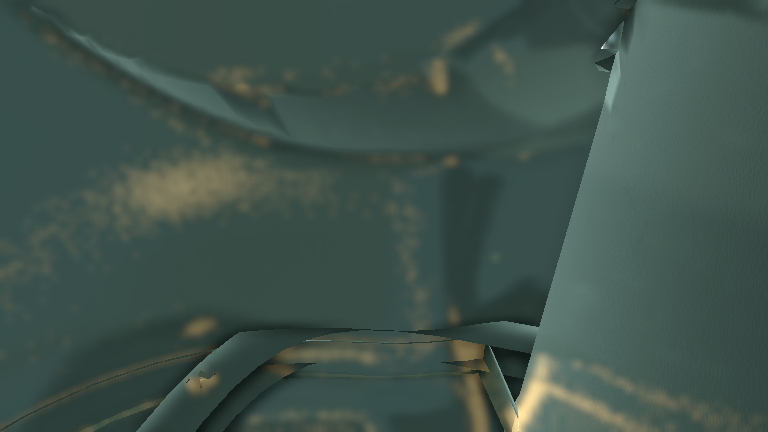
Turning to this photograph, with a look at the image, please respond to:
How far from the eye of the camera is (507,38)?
0.153 m

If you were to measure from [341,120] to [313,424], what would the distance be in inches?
6.47

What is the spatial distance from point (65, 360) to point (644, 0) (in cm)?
26.6

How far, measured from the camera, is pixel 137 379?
0.248 m

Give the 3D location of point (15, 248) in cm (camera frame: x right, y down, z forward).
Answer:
(-14.9, 1.3, 20.6)

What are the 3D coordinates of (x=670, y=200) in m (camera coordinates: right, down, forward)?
(0.058, -0.003, 0.102)

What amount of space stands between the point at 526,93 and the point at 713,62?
0.097 metres

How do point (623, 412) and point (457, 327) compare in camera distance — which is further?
point (457, 327)

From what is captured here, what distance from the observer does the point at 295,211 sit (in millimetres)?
245

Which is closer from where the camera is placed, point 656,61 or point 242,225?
point 656,61

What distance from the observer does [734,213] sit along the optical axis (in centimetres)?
7.7

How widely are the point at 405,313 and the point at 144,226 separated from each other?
13.4 centimetres

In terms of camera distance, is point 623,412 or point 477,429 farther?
point 477,429

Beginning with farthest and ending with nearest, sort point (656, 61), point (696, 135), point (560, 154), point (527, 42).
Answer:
point (560, 154), point (527, 42), point (656, 61), point (696, 135)

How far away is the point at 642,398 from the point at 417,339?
0.592ft

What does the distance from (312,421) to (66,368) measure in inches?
4.69

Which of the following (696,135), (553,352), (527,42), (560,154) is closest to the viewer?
(696,135)

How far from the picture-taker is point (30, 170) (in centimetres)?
19.9

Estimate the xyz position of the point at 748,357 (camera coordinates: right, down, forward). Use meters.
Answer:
(0.049, 0.019, 0.068)

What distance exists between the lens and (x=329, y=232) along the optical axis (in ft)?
0.825

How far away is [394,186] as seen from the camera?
24.1cm

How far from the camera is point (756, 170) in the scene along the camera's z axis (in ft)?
0.240

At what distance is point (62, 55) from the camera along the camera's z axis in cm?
19.0
